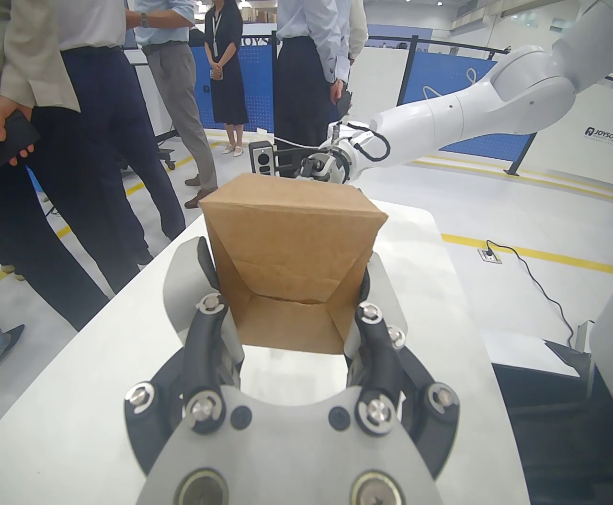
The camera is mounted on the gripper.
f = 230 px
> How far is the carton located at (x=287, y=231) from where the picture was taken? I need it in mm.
92 mm
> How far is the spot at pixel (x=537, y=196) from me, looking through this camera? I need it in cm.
210.8 cm
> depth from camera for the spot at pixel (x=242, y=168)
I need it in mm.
2432 mm
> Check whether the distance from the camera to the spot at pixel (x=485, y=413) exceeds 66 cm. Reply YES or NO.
NO
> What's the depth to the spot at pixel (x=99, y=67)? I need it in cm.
76.8 cm
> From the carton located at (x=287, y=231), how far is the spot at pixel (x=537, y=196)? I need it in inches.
126.7 in
